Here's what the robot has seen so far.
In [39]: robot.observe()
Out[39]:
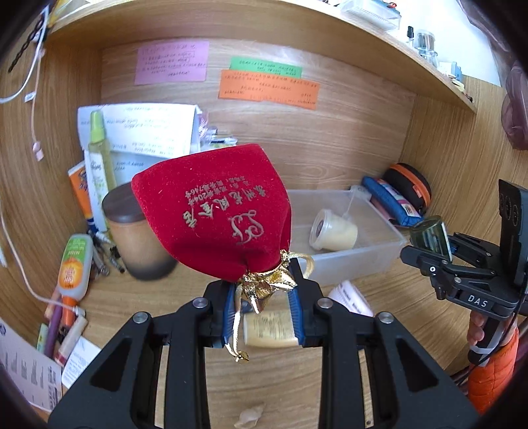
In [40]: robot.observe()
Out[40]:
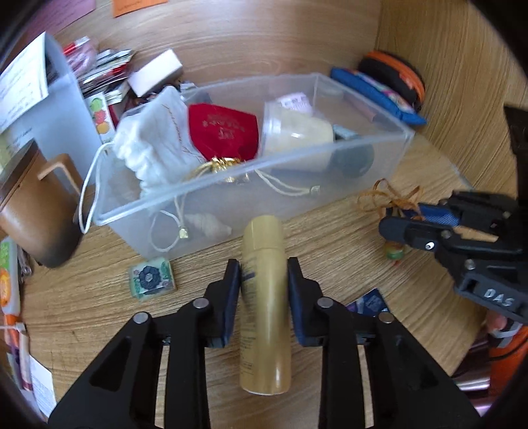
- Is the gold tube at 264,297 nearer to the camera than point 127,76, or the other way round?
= gold tube at 264,297
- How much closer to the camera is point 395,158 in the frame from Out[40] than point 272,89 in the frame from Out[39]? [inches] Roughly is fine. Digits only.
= 7
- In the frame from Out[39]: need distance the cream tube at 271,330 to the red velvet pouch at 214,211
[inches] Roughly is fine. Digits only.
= 7
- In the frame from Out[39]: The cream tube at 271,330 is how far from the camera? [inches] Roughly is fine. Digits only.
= 7
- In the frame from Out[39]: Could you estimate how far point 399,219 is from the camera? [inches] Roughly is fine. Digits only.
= 15
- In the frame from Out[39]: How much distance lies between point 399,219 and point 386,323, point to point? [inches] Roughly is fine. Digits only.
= 17
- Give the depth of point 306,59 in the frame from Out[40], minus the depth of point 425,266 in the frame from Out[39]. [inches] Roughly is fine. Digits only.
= 7
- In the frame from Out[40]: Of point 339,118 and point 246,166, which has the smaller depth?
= point 246,166
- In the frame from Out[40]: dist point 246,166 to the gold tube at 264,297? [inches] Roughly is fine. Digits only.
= 3
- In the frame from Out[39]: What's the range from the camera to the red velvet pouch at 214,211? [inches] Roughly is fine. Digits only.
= 3
